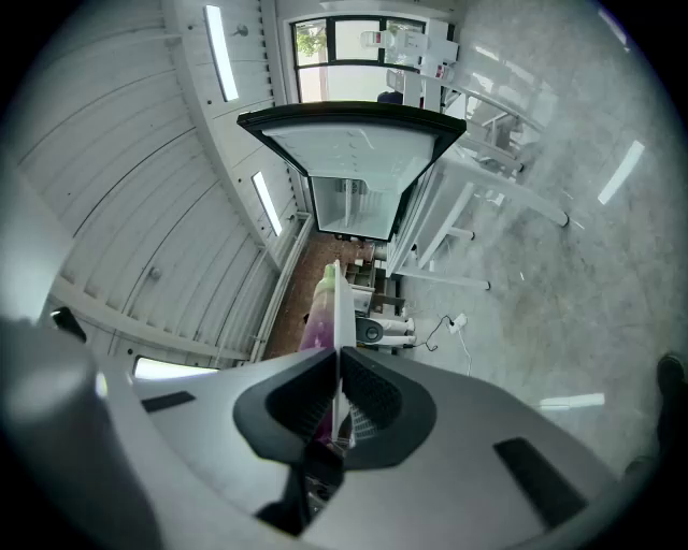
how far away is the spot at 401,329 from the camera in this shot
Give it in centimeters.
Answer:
236.6
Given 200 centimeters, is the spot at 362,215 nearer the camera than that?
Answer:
Yes.
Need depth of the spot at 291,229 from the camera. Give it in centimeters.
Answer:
426.2
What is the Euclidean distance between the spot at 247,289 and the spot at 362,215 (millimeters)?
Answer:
2710
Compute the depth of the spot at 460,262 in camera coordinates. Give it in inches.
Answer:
55.1
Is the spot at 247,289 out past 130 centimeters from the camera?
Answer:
Yes.
